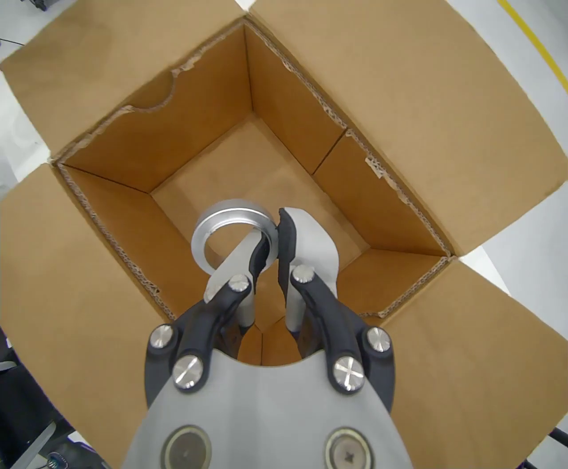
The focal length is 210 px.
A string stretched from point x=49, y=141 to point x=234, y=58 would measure 20.1cm.
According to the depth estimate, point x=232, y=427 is 4.6cm from the camera.
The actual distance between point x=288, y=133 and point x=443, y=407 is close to 33.0cm.
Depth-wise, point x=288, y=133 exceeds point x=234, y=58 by 7.3cm.
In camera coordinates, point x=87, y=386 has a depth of 16.4cm.
